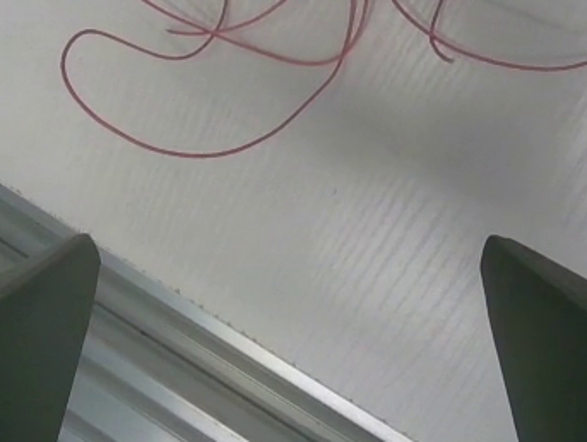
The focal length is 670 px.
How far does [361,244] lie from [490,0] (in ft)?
0.310

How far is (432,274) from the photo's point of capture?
0.241 m

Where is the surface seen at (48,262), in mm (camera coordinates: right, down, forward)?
(-46, 8, 125)

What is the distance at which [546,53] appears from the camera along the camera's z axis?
0.697ft

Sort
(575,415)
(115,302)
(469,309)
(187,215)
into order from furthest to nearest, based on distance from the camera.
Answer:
(115,302)
(187,215)
(469,309)
(575,415)

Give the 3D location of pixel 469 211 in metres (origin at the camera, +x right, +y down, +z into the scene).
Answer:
(0.061, -0.003, 0.232)

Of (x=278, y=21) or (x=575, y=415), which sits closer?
(x=575, y=415)

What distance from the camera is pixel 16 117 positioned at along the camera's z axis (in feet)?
0.896

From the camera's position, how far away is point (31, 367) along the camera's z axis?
11.6 centimetres

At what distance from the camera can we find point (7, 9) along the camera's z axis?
262mm

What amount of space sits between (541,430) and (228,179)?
0.160 metres

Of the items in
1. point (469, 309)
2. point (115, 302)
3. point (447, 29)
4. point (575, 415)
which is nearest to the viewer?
point (575, 415)

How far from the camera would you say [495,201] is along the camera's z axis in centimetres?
22.9

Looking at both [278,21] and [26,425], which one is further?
[278,21]

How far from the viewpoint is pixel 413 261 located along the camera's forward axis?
24.2 cm

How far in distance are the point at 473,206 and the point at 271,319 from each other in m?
0.089

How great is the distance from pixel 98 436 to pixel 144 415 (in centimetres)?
2.7

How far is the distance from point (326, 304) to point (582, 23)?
0.132m

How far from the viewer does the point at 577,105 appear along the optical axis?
0.701 ft

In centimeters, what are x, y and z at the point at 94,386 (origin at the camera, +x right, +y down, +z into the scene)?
(-8.7, 7.2, 29.6)

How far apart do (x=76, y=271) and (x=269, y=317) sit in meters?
0.134

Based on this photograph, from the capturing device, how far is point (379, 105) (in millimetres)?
231

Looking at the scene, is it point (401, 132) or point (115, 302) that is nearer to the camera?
point (401, 132)
